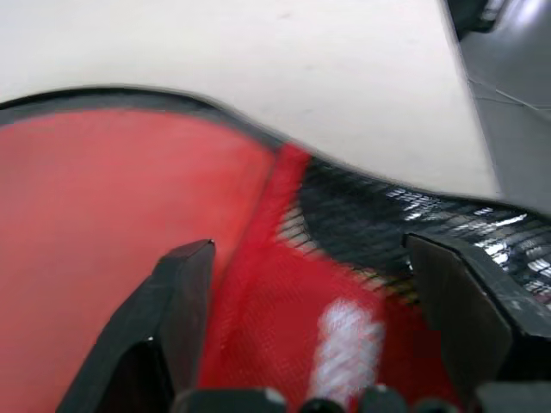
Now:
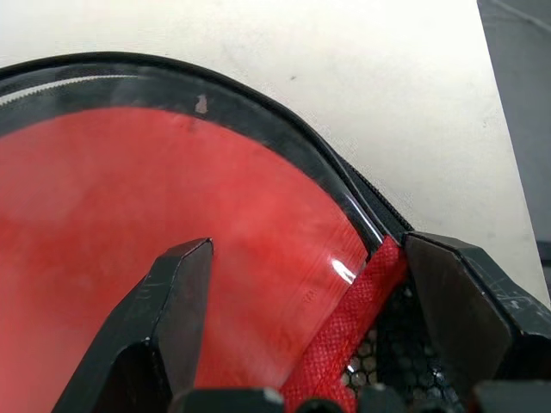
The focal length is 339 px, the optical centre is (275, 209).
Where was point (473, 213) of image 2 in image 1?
[447, 162]
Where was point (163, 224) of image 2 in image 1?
[199, 143]
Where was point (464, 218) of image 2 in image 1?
[440, 164]
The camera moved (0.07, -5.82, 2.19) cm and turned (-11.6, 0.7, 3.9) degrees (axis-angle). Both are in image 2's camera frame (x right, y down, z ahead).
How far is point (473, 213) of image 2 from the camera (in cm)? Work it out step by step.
Same point in image 1: (447, 162)
Lens distortion: small
Without the rotation = (447, 162) rotated by (11.6, -0.7, -3.9) degrees = (445, 77)
Parallax in y = 77 - 213 = -136 px
Pixels from centre = 77 - 209 = -132 px
Depth = (focal length * move down - pixels from centre * move ahead) / parallax = (339 * (-5.82) - (-132) * 2.19) / (-136) = (-1972.98 - (-289.08)) / (-136) = -1683.9 / (-136) = 12.4 cm
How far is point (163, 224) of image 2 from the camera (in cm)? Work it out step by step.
Same point in image 1: (199, 143)
Lens distortion: small
Without the rotation = (199, 143) rotated by (11.6, -0.7, -3.9) degrees = (183, 74)
Parallax in y = 74 - 224 = -150 px
Pixels from centre = 74 - 209 = -135 px
Depth = (focal length * move down - pixels from centre * move ahead) / parallax = (339 * (-5.82) - (-135) * 2.19) / (-150) = (-1972.98 - (-295.65)) / (-150) = -1677.33 / (-150) = 11.2 cm
